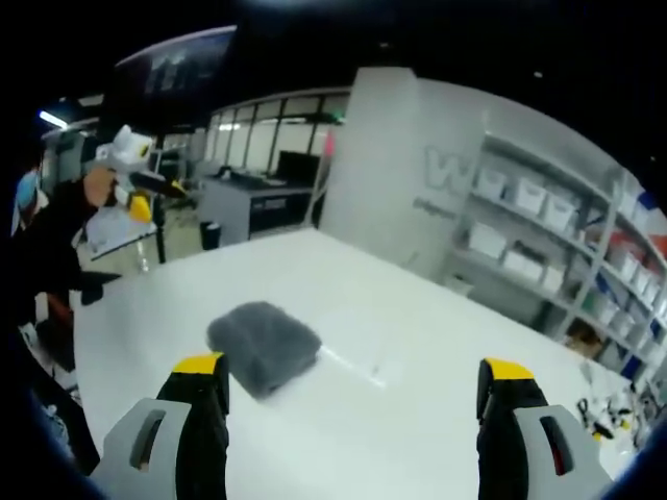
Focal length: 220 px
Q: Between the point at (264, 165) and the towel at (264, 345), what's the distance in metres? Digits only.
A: 4.6
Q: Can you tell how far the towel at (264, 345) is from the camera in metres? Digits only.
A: 0.4
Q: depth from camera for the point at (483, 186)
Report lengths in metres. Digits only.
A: 1.7
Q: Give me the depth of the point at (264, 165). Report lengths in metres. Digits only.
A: 4.1
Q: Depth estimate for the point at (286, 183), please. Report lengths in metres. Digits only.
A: 2.6
